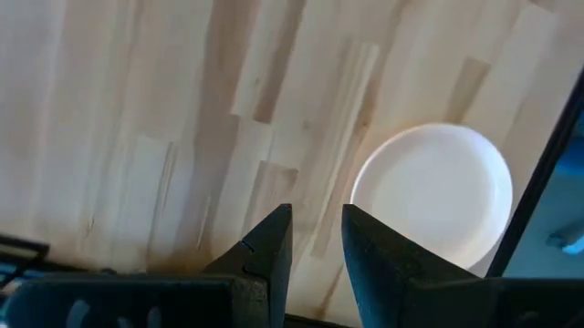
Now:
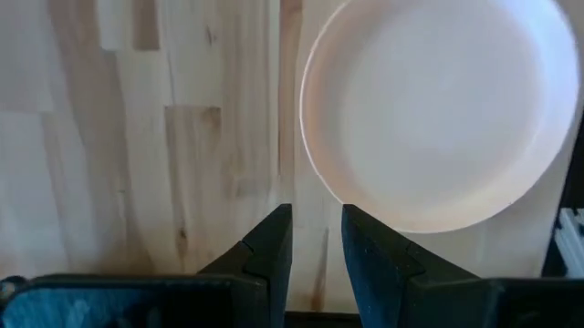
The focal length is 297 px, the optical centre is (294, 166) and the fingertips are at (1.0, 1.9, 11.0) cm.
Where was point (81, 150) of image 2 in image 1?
[189, 174]
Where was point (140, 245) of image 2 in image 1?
[208, 250]
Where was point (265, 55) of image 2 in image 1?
[337, 146]
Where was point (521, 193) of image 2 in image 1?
[473, 263]
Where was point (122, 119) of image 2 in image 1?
[228, 161]
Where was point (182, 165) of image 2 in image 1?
[259, 201]
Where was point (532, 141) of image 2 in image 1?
[480, 232]
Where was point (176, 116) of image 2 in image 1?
[266, 168]
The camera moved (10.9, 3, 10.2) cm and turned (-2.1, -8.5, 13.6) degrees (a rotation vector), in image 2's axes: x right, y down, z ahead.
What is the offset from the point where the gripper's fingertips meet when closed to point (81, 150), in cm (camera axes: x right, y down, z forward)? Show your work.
In image 1: (189, 174)
Lens distortion: small
Without the rotation = (189, 174) rotated by (2.1, 8.5, -13.6) degrees = (239, 181)
Parallax in x = 239 - 81 = 158 px
Pixels from centre = 239 - 294 = -55 px
Depth = (focal length * move right - pixels from centre * move ahead) / parallax = (297 * 10.9 - (-55) * 10.2) / 158 = (3237.3 - (-561)) / 158 = 3798.3 / 158 = 24.0 cm
Right of the camera ≈ -17.4 cm
Down from the camera ≈ -1.3 cm
From the fingertips = (right, down, depth) - fingertips = (-17.4, -1.3, 24.0) - (1.0, 1.9, 11.0) = (-18.4, -3.2, 13.0) cm
Would closing now pinch that exact spot? no
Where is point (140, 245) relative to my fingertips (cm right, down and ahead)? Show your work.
In image 1: (208, 250)
Lens distortion: small
Without the rotation = (208, 250) rotated by (2.1, 8.5, -13.6) degrees = (274, 248)
Parallax in x = 274 - 140 = 134 px
Pixels from centre = 274 - 294 = -20 px
Depth = (focal length * move right - pixels from centre * move ahead) / parallax = (297 * 10.9 - (-20) * 10.2) / 134 = (3237.3 - (-204)) / 134 = 3441.3 / 134 = 25.7 cm
Right of the camera ≈ -13.5 cm
Down from the camera ≈ 6.9 cm
From the fingertips = (right, down, depth) - fingertips = (-13.5, 6.9, 25.7) - (1.0, 1.9, 11.0) = (-14.5, 5.0, 14.7) cm
Would closing now pinch that exact spot? no
